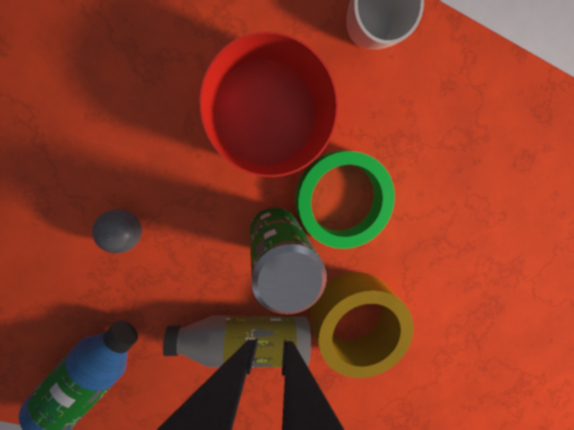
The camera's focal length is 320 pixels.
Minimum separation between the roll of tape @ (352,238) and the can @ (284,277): 0.004 meters
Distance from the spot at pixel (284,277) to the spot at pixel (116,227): 0.171 meters
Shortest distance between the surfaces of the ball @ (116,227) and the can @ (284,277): 0.105 meters
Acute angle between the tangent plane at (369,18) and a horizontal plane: 0°
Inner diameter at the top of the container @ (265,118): 0.107 meters
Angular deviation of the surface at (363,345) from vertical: 0°
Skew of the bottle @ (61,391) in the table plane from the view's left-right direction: 46°
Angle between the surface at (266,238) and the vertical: 0°
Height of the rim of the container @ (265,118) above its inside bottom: 0.066 meters
